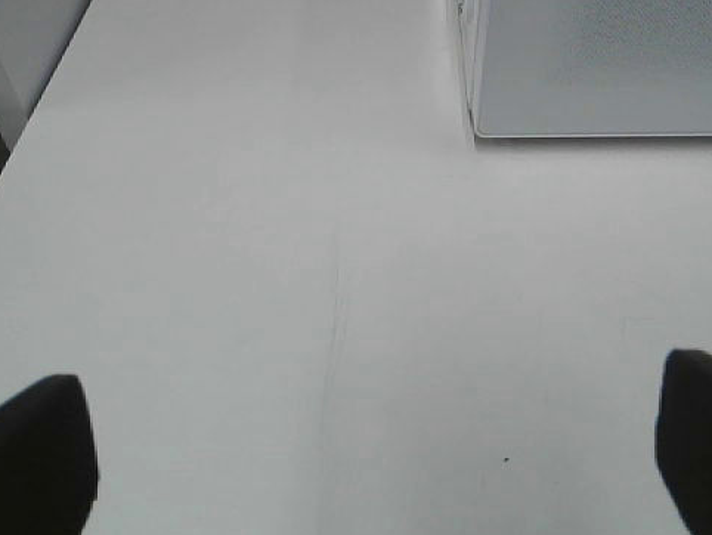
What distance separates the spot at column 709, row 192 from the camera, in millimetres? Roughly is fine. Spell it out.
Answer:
Five hundred two millimetres.
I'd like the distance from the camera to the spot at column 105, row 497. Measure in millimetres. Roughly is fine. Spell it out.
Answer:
Three hundred ninety-two millimetres.
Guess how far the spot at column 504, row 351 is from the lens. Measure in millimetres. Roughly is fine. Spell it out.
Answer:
Four hundred thirty-two millimetres.
